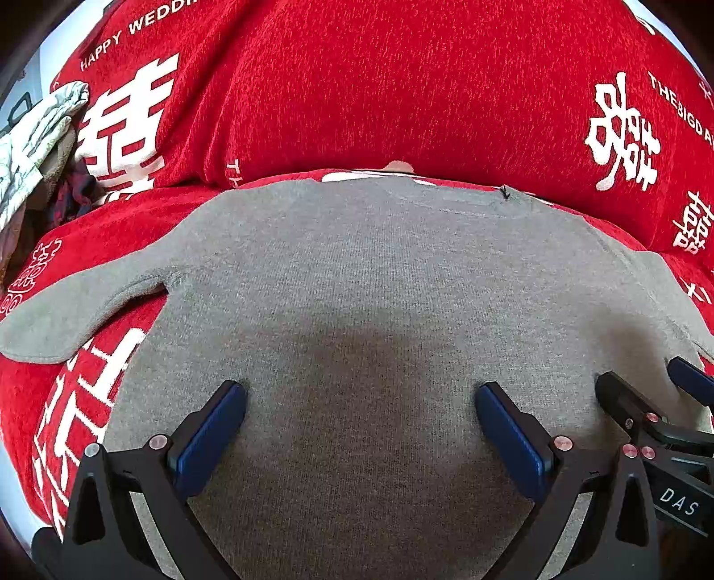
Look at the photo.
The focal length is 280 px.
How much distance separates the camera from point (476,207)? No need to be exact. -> Approximately 9 inches.
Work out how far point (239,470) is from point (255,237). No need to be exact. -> About 6 inches apart.
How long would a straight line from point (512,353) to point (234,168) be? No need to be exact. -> Somewhere around 17 inches.
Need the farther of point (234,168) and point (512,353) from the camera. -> Point (234,168) is further.
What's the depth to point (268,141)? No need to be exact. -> It's 12 inches away.
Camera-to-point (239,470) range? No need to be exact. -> The camera is 3 inches from point (239,470).
